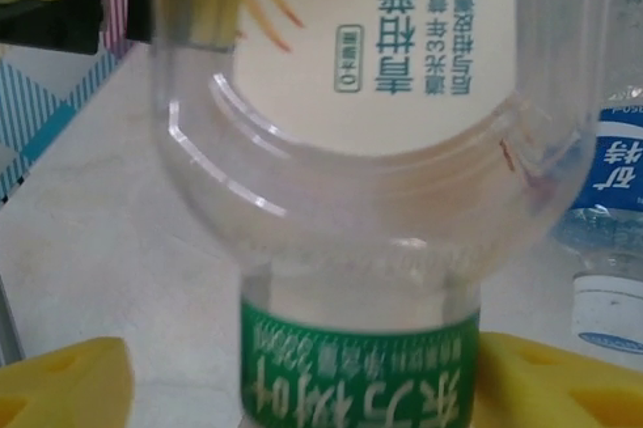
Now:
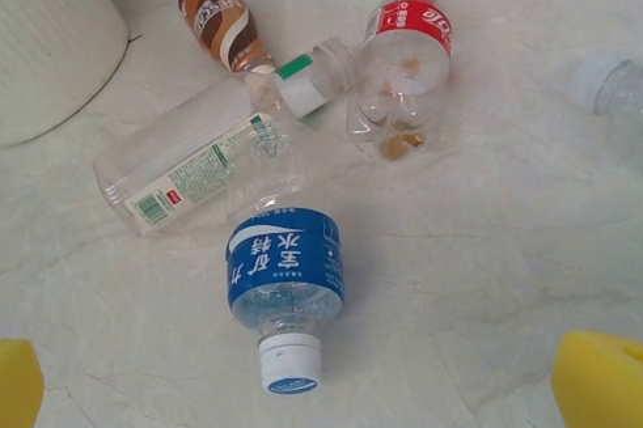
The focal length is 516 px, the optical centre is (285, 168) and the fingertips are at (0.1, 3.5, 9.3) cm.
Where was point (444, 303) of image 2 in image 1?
out of view
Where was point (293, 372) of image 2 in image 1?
[632, 334]
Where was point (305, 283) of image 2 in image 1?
out of view
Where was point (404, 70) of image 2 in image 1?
out of view
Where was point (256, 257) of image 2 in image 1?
[612, 167]
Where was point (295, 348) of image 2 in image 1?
[641, 304]
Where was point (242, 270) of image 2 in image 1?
[587, 179]
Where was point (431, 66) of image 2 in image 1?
out of view
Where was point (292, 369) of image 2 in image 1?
[632, 329]
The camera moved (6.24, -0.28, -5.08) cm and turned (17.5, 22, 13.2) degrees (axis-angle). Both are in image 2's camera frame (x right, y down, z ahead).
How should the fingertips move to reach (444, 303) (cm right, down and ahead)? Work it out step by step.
Match in image 1: out of view, so can't triangulate
Estimated depth ≈ 28.1 cm
Right of the camera = (x − centre x) × depth / focal length = (444 − 285) × 28.1 / 516 = 8.7 cm
Down from the camera = (y − centre y) × depth / focal length = (303 − 168) × 28.1 / 516 = 7.4 cm
Offset = (right, down, depth) − fingertips = (8.7, 7.4, 28.1) − (0.1, 3.5, 9.3) = (8.6, 3.9, 18.8) cm
If I closed now, would that point be between the fingertips? no
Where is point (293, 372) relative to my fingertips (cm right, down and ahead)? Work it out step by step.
Match in image 1: (632, 334)
Lens distortion: small
Corrected for the turn = (632, 334) rotated by (-17.5, -22, -13.2) degrees = (461, 420)
Disparity in x = 461 − 293 = 168 px
Pixels from centre = 461 − 285 = 176 px
Depth = (focal length × move right − pixels from centre × move ahead) / disparity = (516 × 6.24 − 176 × (-5.08)) / 168 = (3219.84 − (-894.08)) / 168 = 4113.92 / 168 = 24.5 cm
Right of the camera = (x − centre x) × depth / focal length = (293 − 285) × 24.5 / 516 = 0.4 cm
Down from the camera = (y − centre y) × depth / focal length = (372 − 168) × 24.5 / 516 = 9.7 cm
Offset = (right, down, depth) − fingertips = (0.4, 9.7, 24.5) − (0.1, 3.5, 9.3) = (0.3, 6.2, 15.2) cm
If I closed now, would that point be between the fingertips? no
